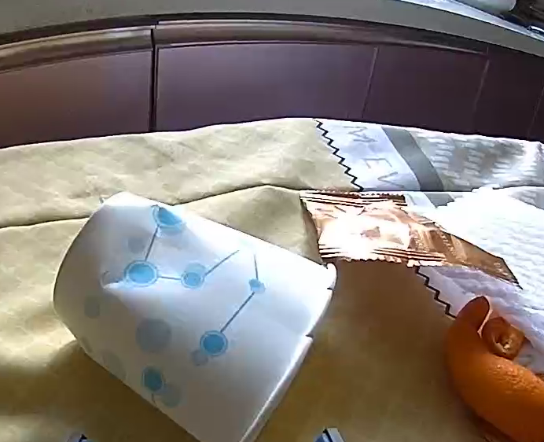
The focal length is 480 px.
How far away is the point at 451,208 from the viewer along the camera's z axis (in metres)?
0.255

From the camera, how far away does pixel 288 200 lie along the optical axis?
265mm

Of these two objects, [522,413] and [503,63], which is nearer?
[522,413]

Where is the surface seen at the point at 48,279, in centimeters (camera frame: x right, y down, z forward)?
(-9.5, 2.3, 18.9)

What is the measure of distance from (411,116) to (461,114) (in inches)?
6.44

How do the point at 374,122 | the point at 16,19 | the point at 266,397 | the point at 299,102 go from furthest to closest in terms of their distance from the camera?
the point at 374,122 > the point at 299,102 > the point at 16,19 > the point at 266,397

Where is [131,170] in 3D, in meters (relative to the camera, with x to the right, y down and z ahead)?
(-0.080, -0.031, 0.272)

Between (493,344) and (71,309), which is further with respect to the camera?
(493,344)

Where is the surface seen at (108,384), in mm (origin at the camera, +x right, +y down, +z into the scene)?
(-55, 54, 150)

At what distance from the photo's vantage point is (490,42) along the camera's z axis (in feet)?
2.715

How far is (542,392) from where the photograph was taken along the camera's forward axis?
151mm

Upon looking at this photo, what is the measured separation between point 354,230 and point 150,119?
368mm

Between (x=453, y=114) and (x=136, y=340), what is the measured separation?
2.853 feet

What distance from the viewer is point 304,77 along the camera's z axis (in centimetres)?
61.8

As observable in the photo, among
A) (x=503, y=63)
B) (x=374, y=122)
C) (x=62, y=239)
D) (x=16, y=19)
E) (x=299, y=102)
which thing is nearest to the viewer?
(x=62, y=239)

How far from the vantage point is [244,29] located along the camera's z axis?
1.742ft

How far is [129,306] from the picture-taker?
132 millimetres

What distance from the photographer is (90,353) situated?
13.9 cm

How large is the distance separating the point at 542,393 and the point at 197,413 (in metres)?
0.125

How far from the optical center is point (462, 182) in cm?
33.8

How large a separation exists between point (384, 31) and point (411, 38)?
2.75 inches

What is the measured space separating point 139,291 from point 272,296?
0.039m

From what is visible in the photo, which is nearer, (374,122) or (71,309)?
(71,309)
